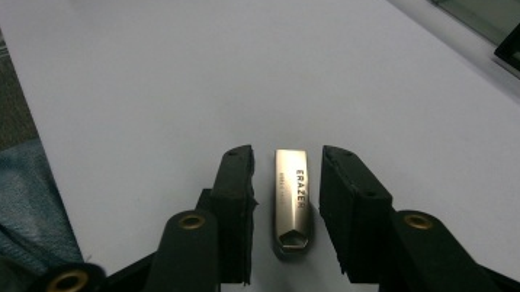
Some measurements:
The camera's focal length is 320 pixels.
* **true length of the small metal USB stick at pixel (295, 201):** 37 mm.
* **the small metal USB stick at pixel (295, 201) physical width:** 12 mm.
